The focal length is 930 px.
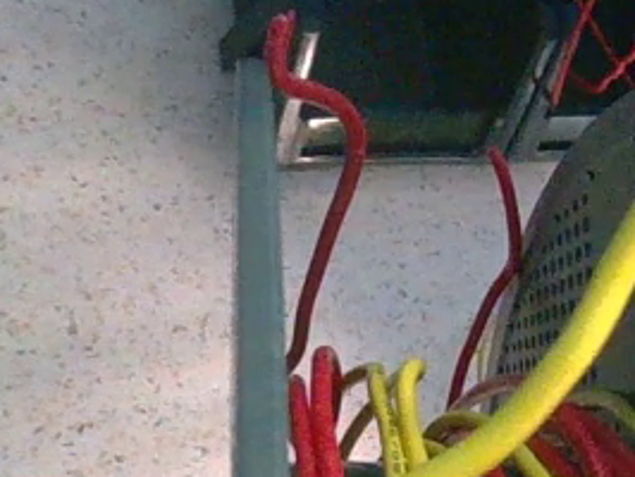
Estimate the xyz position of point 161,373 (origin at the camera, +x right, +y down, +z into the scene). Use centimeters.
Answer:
(-6.4, 5.5, 37.5)

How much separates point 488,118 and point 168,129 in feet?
0.456

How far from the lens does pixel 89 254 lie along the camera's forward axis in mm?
371

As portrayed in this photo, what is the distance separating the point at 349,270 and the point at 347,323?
24 millimetres

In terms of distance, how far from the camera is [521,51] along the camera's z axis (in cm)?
40.5

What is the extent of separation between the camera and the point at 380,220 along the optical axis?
1.433 ft

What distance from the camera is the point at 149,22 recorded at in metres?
0.402

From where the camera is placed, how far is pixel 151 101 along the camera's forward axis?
0.395 m

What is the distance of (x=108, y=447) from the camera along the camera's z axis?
359 millimetres

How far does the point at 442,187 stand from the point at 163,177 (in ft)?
0.460

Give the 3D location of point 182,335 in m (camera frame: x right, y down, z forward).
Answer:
(-0.056, 0.040, 0.382)

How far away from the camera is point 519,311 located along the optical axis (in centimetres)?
21.1

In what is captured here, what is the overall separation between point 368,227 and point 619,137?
262 mm

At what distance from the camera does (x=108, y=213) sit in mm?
378

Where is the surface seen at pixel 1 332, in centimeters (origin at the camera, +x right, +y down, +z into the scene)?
(-12.2, 3.6, 34.8)

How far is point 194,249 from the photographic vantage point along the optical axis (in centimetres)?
39.2
